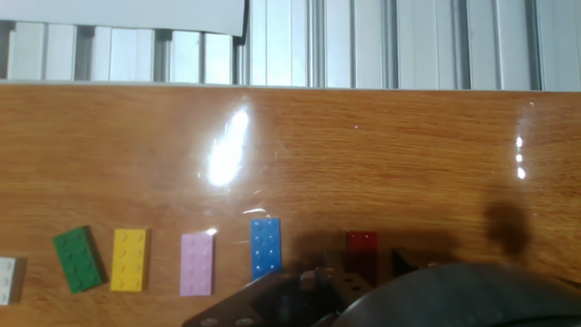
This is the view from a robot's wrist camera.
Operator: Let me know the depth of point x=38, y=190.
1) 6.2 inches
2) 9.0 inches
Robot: 2
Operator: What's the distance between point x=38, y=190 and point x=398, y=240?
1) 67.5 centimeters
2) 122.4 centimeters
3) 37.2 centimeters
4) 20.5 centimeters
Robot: 4
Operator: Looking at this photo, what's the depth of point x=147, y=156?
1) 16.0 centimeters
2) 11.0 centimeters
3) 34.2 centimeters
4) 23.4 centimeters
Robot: 4
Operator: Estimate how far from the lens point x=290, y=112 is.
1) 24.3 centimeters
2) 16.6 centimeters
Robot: 1
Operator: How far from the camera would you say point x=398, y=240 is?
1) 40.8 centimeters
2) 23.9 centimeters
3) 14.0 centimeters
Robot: 2
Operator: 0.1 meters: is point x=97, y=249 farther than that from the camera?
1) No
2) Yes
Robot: 2
